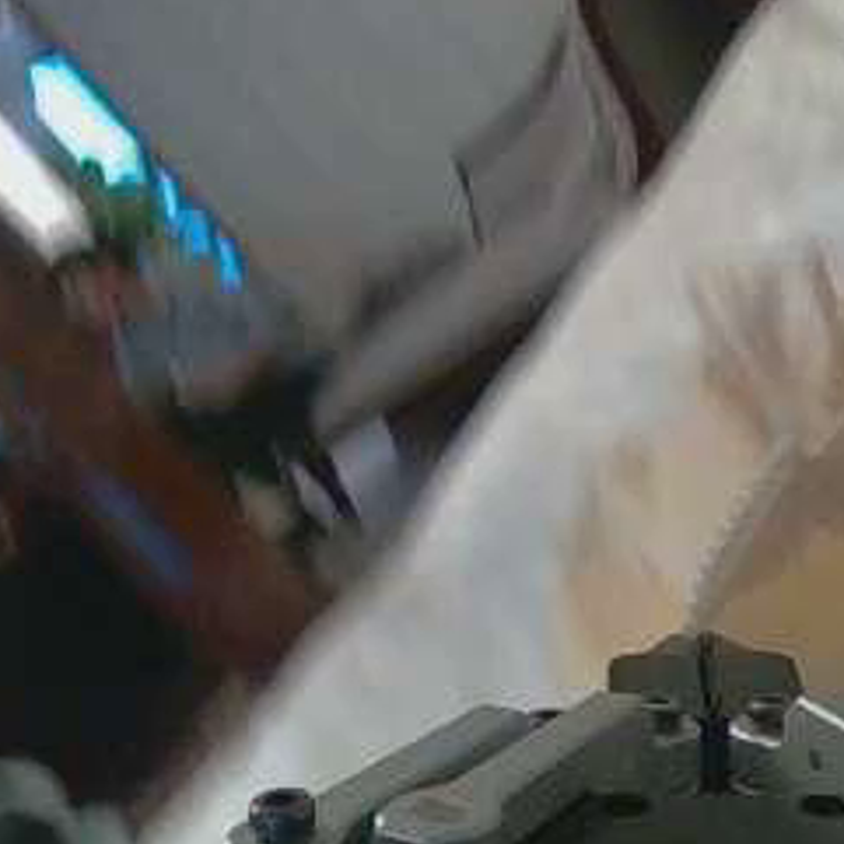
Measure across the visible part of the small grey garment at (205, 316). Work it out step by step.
True span ≈ 37.9 cm
Opposite edges: (188, 257), (225, 381)
Span in the image = √((225 - 188)² + (381 - 257)²) = 129 px
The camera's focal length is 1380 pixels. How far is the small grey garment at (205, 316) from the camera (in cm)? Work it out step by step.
Depth = focal length · true span / span in the image = 1380 · 37.9 / 129 = 405.4 cm
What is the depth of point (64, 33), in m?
4.542
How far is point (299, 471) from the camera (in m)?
4.034
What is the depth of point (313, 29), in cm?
425.0
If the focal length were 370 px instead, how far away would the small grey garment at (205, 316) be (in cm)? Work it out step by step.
Depth = focal length · true span / span in the image = 370 · 37.9 / 129 = 108.7 cm
